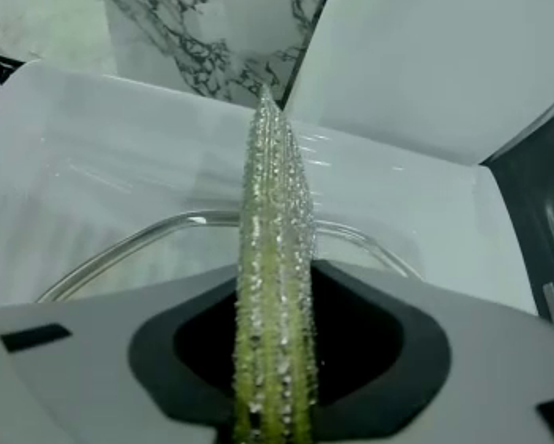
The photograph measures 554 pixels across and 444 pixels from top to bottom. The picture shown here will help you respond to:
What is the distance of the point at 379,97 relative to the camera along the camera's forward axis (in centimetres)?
19.3

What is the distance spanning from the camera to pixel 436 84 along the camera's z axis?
16.4 cm

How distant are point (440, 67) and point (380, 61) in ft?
0.183

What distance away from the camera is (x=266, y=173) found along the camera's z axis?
0.087m

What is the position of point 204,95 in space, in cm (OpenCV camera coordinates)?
(-20.3, -32.8, 57.1)

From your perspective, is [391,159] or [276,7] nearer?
[391,159]

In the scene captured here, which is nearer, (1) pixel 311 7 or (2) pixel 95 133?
(2) pixel 95 133

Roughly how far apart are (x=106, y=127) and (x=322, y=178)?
172mm

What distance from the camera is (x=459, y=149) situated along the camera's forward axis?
23.9cm

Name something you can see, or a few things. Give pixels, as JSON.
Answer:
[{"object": "green-yellow scrub sponge", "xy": [274, 286]}]

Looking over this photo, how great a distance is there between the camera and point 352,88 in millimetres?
190

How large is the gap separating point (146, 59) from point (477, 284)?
738mm

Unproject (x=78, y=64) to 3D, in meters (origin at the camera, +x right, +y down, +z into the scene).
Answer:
(-1.112, -0.746, 0.895)

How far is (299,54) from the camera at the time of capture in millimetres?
430

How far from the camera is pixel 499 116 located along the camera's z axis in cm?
18.1

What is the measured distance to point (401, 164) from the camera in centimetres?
19.5

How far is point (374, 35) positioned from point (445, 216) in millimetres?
171
